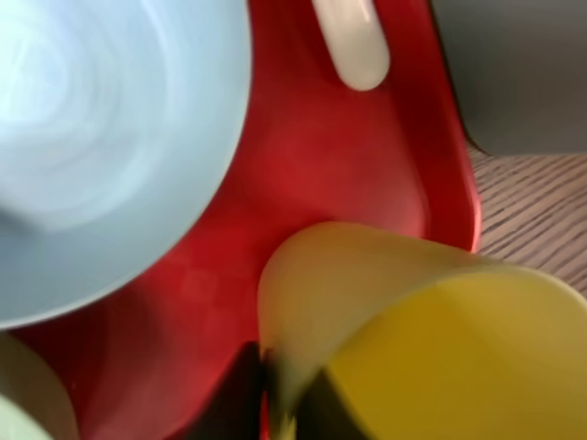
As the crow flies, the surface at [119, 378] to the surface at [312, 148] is 11.0 centimetres.
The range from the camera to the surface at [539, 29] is 12.9 centimetres.
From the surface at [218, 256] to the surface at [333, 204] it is 4.9 centimetres.
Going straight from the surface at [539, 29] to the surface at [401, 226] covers 8.3 centimetres.
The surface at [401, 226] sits 17.0 centimetres from the camera.
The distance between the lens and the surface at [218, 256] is 14.5 centimetres.
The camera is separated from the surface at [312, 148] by 14.9 centimetres.
